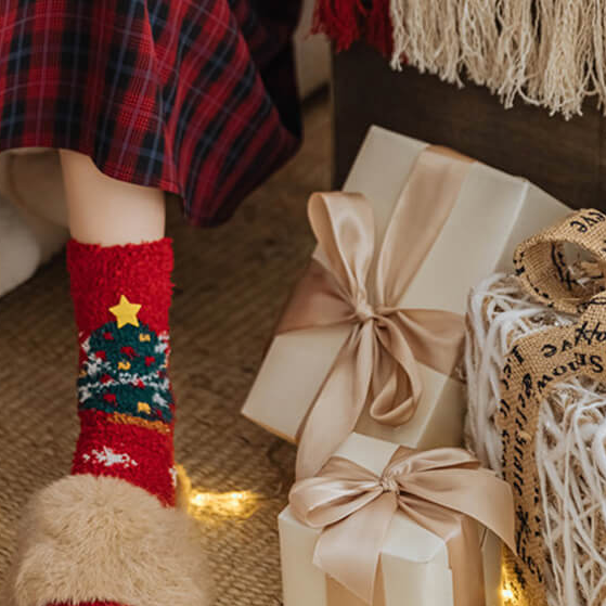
What distance separates the beige satin ribbon seen at (x=377, y=309) from the camera? Answer: The camera is 138 cm from the beige satin ribbon seen at (x=377, y=309).
